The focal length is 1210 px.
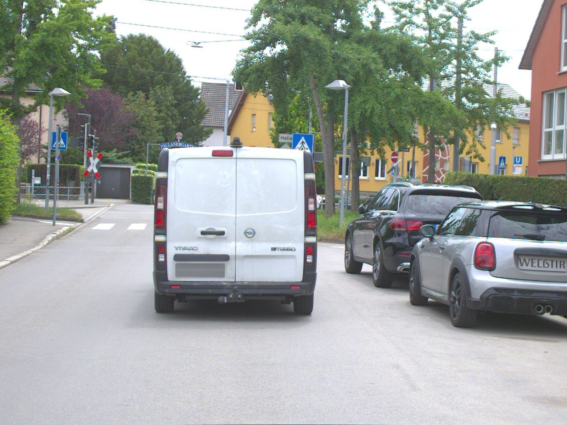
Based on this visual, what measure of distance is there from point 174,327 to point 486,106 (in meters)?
42.2

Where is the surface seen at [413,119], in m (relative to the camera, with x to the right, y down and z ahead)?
(4.42, -3.13, 41.31)

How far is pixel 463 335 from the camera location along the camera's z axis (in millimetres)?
12771

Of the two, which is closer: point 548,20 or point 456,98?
point 548,20

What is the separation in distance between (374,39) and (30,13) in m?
12.0

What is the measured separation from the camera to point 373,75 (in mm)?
35278

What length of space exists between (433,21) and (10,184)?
26081 millimetres

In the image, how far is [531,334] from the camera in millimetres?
13418

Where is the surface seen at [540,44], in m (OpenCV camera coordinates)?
(8.51, -5.52, 40.16)

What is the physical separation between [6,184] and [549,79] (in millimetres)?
18815

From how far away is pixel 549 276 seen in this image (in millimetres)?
13081

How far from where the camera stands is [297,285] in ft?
42.8

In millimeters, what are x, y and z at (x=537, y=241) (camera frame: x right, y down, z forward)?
(2752, 310, 13196)

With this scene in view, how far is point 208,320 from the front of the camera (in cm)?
1339

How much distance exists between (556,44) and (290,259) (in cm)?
2823

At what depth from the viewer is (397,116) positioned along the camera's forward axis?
4183cm

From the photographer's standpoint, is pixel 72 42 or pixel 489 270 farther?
pixel 72 42

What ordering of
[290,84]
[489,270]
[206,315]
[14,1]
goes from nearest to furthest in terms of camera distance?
[489,270] → [206,315] → [290,84] → [14,1]

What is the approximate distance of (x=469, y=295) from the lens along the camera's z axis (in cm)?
1338

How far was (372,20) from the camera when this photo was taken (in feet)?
144

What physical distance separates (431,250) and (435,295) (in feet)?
1.99

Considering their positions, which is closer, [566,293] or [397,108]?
[566,293]

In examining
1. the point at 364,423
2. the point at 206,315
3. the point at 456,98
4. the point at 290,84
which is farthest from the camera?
the point at 456,98
